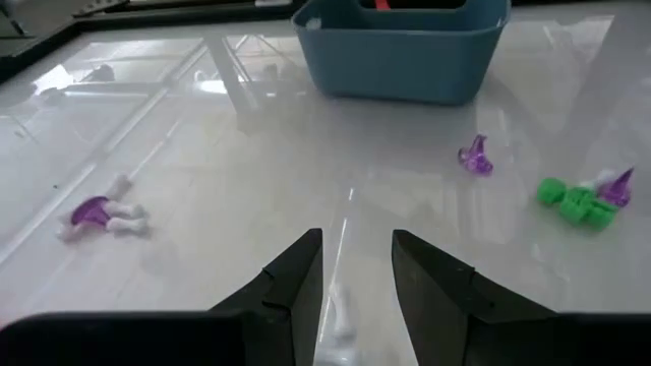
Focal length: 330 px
1. Is the grey-blue bin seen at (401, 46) at a distance of less than 0.07 m from the tips of the gripper fingers?
1: No 2: Yes
1: No
